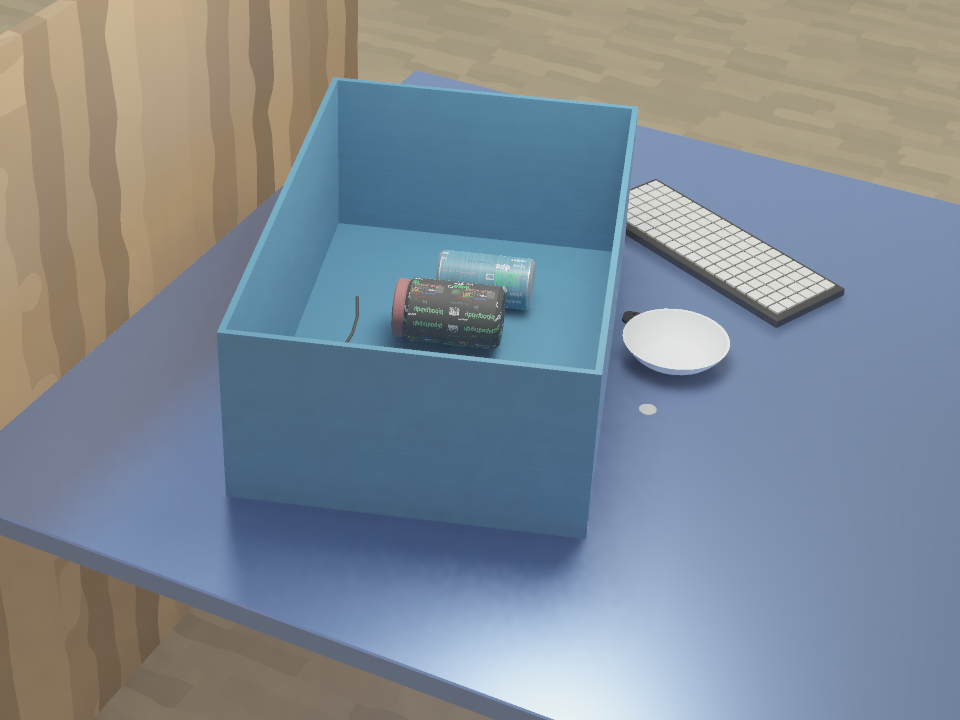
For this image, determine the depth of the jar at (x=448, y=312). Give it in metres.
2.17 m
How far does the can at (x=491, y=273) lie from the point of view of this shot, in metres?
2.25 m
depth of the bowl at (x=676, y=341)
Give it in metres.
2.24 m
The keyboard at (x=725, y=255) is how far from the camera, in metres?
2.39 m
The spot at (x=296, y=355) — depth, in metres?
1.84 m
